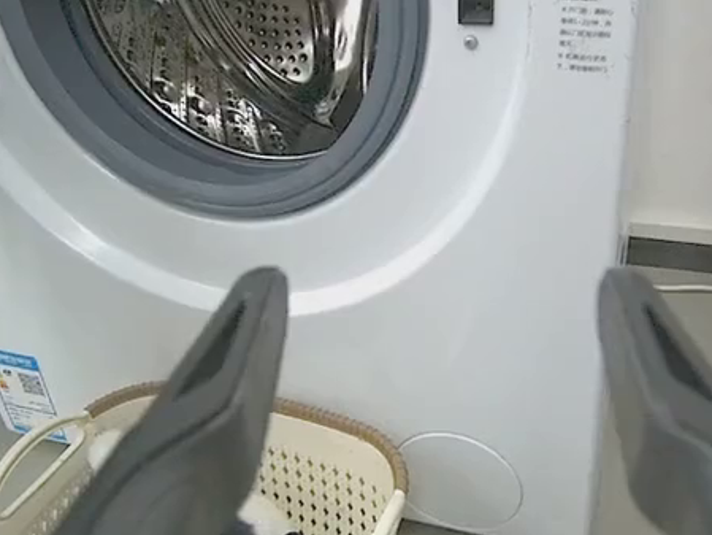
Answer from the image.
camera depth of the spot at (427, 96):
510mm
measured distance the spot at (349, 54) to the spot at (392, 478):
506mm
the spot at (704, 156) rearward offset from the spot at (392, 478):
368mm
